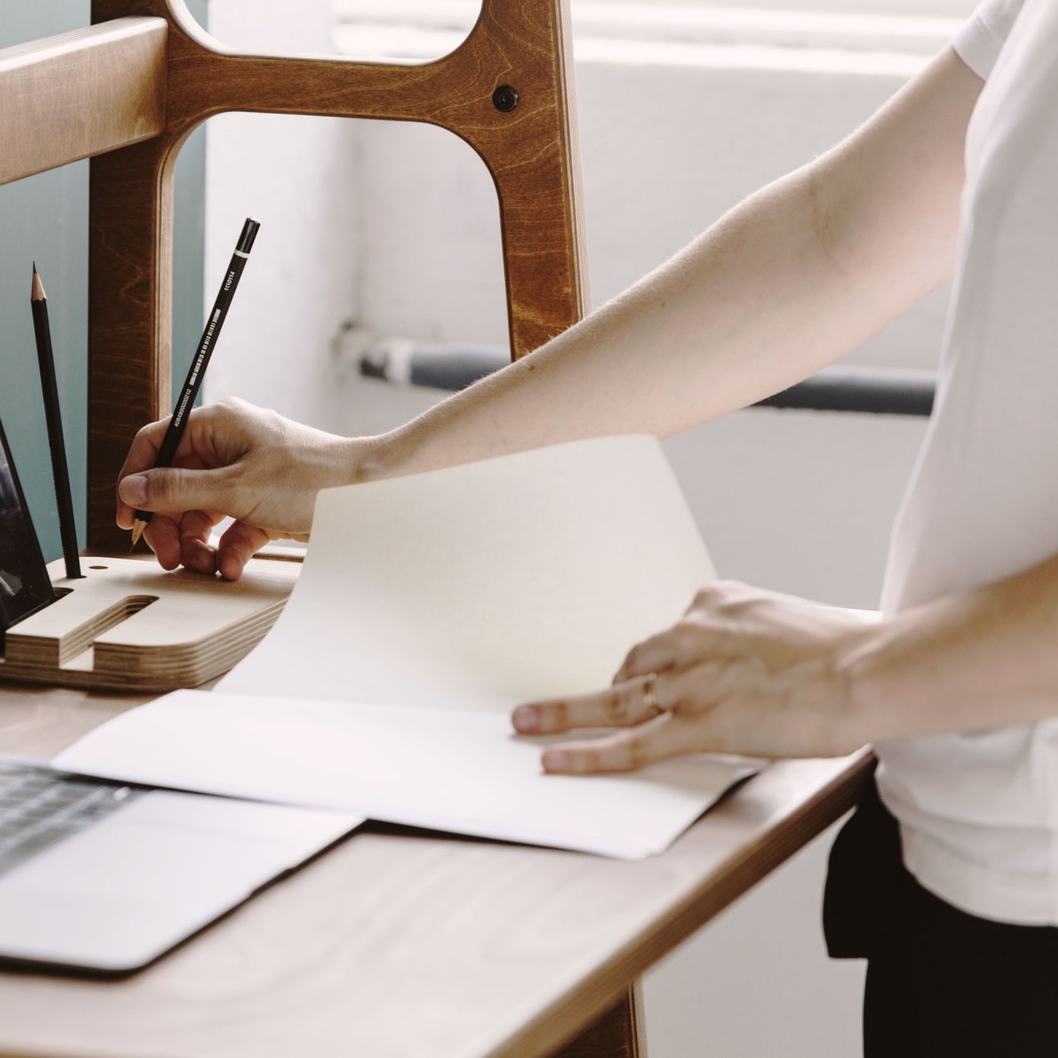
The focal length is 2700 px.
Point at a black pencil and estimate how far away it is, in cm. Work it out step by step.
Pixel: (198, 364)
Endpoints: (132, 545), (252, 221)
Apparent size = √((252 − 132)² + (545 − 221)²) = 346 px
Physical size ≈ 18.1 cm
Depth = focal length × physical size ÷ apparent size = 2700 × 18.1 ÷ 346 = 141.2 cm
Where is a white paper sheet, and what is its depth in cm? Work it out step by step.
Pixel: (397, 767)
Endpoints: (54, 758), (707, 805)
Apparent size = √((707 − 54)² + (805 − 758)²) = 655 px
Physical size ≈ 26.8 cm
Depth = focal length × physical size ÷ apparent size = 2700 × 26.8 ÷ 655 = 110.5 cm
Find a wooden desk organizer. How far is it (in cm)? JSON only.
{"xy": [130, 627], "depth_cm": 127.1}
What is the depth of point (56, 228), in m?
1.798
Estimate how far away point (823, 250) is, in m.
1.311
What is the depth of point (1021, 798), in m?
1.093
